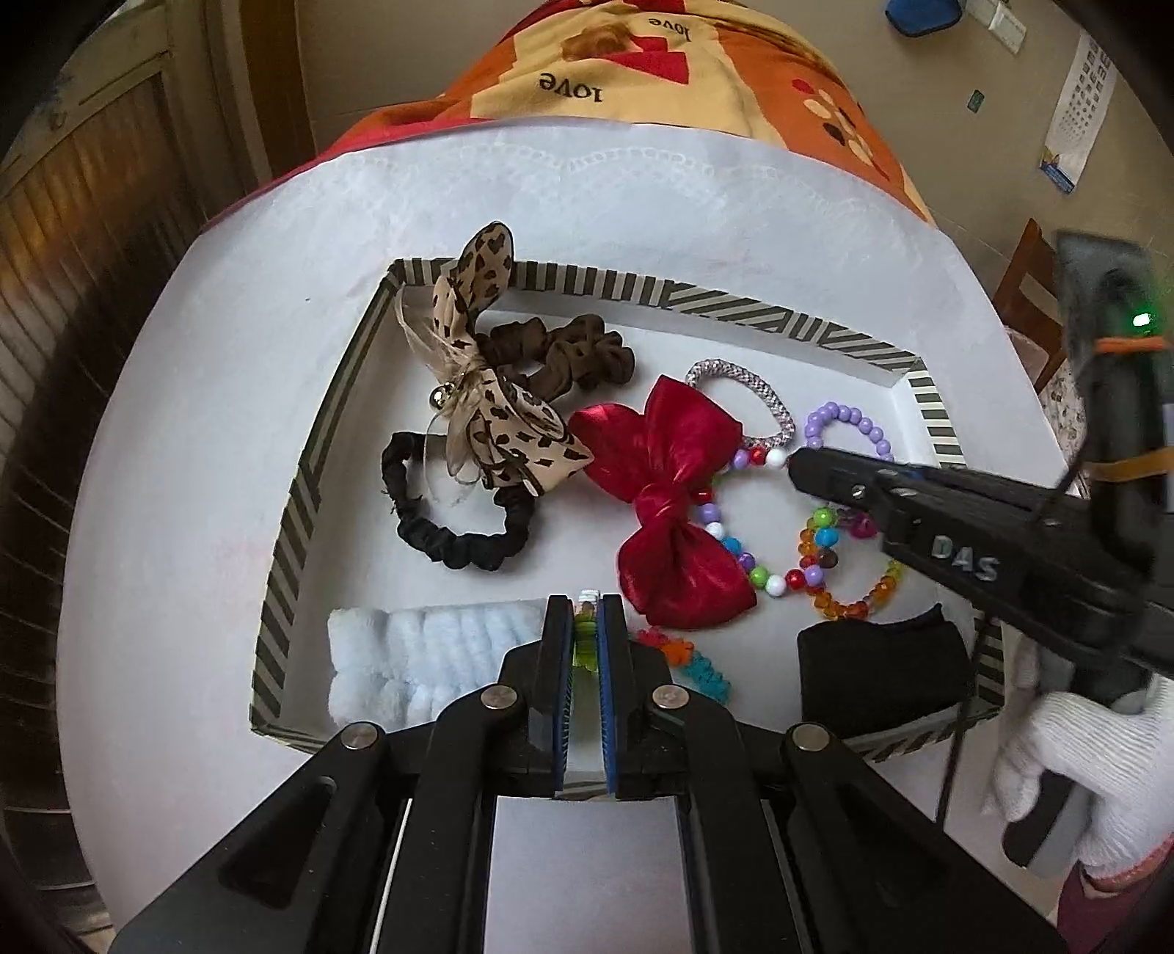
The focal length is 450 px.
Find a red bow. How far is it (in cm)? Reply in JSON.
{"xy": [679, 577], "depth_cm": 17.1}
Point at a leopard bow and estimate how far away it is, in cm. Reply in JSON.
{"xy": [515, 439], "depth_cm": 16.6}
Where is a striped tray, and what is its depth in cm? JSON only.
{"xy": [532, 276], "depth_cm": 21.5}
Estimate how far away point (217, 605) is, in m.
0.148
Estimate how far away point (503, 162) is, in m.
0.242
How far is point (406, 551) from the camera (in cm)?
17.3
